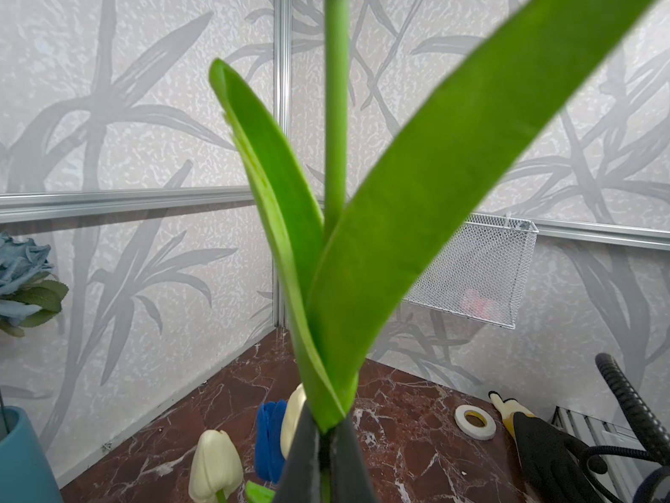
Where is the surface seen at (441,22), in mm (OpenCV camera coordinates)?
(217, -439, 591)

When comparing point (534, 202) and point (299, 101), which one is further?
point (299, 101)

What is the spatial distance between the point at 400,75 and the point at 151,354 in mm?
761

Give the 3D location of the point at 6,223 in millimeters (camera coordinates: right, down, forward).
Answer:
(-417, -34, 349)

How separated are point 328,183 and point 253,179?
20mm

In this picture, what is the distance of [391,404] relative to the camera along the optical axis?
611 millimetres

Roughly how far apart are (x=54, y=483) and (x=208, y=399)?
11.79 inches

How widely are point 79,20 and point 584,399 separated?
3.553 feet

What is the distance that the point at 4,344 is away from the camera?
0.37m

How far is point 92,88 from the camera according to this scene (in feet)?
1.34

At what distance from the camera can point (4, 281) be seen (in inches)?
9.06

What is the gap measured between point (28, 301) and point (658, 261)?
0.92 metres

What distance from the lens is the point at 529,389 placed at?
0.66 m

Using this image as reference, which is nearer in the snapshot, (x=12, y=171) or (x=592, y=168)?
(x=12, y=171)

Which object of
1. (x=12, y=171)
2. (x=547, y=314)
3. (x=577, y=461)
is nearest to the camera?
(x=12, y=171)

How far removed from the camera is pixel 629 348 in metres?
0.56

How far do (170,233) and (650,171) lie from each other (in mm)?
874

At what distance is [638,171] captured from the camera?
0.51 metres

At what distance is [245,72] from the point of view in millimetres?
657

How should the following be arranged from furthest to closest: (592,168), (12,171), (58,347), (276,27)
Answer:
(276,27) > (592,168) > (58,347) > (12,171)

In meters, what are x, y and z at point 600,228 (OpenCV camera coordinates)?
(0.478, -0.039, 0.527)

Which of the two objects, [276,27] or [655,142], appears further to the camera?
[276,27]

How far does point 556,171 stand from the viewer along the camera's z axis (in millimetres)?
559
